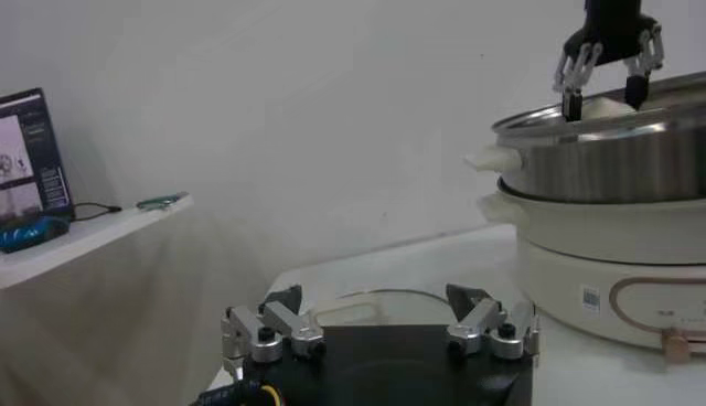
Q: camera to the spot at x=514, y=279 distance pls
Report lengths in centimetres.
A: 50.9
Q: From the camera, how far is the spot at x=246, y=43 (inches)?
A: 26.7
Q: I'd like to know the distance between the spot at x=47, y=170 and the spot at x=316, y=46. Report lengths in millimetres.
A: 554
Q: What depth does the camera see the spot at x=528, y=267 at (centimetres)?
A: 40.8
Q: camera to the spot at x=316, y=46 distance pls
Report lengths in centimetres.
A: 67.2
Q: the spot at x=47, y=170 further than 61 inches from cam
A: No
